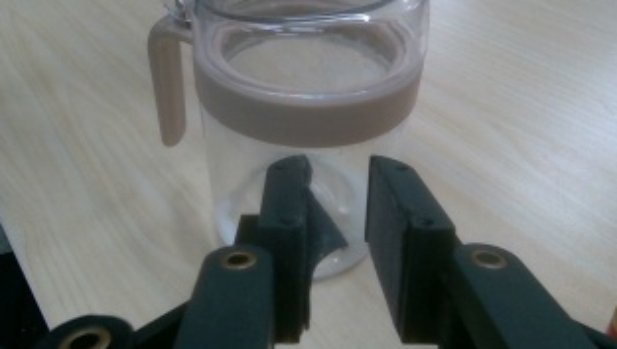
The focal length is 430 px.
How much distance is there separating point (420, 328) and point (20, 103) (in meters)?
0.285

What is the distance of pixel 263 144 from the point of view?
135mm

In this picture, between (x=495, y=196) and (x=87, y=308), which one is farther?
(x=495, y=196)

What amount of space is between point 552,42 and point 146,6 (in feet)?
1.170

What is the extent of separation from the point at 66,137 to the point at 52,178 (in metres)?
0.035

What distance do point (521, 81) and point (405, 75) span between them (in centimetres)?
22.9

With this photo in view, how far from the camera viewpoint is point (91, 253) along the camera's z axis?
0.619 feet

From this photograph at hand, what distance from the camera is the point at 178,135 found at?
201mm

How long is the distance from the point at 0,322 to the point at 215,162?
7.81 inches

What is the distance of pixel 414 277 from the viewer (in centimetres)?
7.6

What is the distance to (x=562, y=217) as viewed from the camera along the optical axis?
0.725 feet

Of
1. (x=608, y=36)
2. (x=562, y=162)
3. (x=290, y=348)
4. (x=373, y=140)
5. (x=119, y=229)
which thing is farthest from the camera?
(x=608, y=36)

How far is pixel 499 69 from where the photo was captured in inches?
12.98

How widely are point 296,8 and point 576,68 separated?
0.276 metres

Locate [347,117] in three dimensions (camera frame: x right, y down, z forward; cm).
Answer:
(1.1, -1.7, 12.5)

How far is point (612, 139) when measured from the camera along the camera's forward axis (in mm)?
273

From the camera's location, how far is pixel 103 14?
1.182ft

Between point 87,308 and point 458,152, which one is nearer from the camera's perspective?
point 87,308

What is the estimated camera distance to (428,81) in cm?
31.2

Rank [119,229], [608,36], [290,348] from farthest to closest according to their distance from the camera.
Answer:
[608,36] > [119,229] > [290,348]

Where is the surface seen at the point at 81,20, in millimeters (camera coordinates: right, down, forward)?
(-191, -130, 350)

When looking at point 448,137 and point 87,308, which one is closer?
point 87,308

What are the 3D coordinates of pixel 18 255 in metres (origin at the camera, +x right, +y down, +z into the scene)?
(-0.128, 0.036, 0.186)
